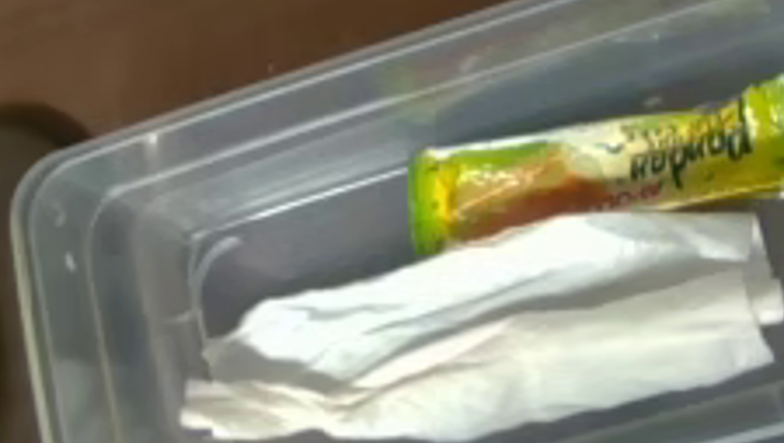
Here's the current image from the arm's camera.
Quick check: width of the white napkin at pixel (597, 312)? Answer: 6.2 centimetres
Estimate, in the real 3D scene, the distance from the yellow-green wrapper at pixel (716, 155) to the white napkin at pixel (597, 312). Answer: 6.4 centimetres
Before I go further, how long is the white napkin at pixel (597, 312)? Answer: 19.5 centimetres
